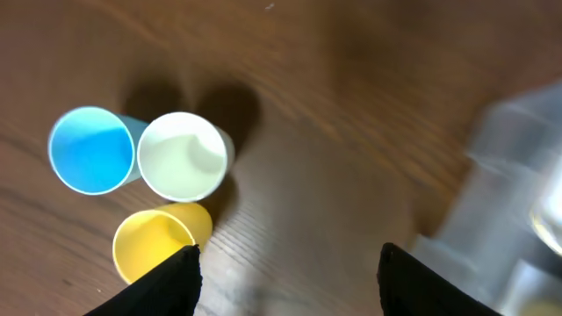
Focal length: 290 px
* **pixel (241, 203) depth from viewpoint:** 33.1 centimeters
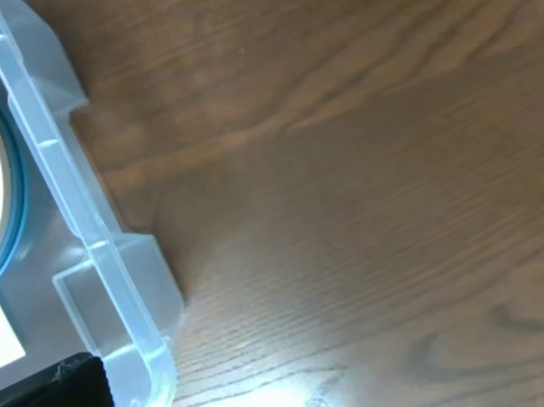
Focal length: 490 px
* **pixel (140, 77) depth from viewpoint:** 36.4 centimeters
